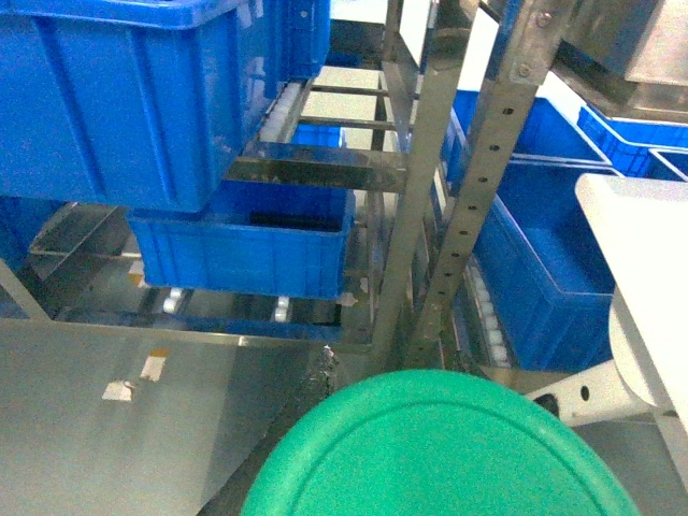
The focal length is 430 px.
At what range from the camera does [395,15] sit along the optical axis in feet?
3.446

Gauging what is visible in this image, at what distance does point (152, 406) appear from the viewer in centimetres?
100.5

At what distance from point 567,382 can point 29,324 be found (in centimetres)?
94.3

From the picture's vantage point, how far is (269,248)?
849mm

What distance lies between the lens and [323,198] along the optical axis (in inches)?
44.42

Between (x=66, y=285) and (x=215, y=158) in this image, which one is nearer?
(x=215, y=158)

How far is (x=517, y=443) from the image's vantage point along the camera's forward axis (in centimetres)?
7.2

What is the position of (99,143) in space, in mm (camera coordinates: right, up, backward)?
(-216, 107, -371)

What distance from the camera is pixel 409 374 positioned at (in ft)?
0.311

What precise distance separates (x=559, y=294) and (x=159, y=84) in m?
0.558

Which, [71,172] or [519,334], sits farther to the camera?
[519,334]

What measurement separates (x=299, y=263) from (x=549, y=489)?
81.9 centimetres

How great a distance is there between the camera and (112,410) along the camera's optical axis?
99.2 cm

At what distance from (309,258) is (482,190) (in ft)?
1.234

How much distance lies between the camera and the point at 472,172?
594 mm

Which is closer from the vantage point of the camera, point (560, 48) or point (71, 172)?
point (71, 172)

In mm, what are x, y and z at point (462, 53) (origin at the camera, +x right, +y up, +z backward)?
(118, 225, -449)

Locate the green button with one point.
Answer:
[434, 447]
